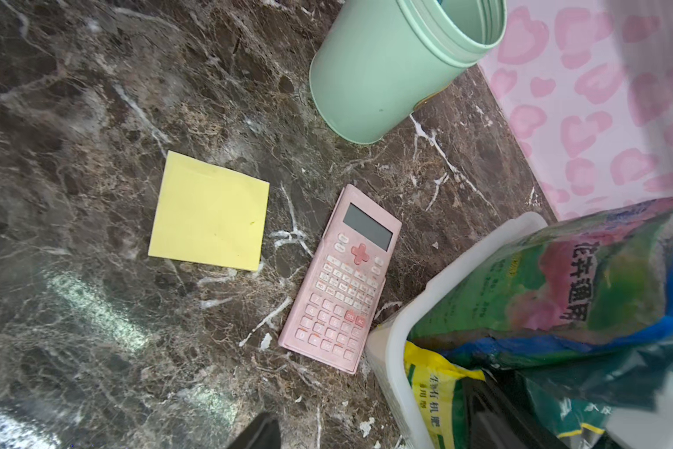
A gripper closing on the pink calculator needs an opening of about 7.8 cm.
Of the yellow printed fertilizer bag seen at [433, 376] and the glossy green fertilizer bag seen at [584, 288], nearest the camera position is the glossy green fertilizer bag.
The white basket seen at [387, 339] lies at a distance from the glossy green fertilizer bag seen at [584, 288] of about 12.6 cm.
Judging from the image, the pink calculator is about 15.8 cm long.
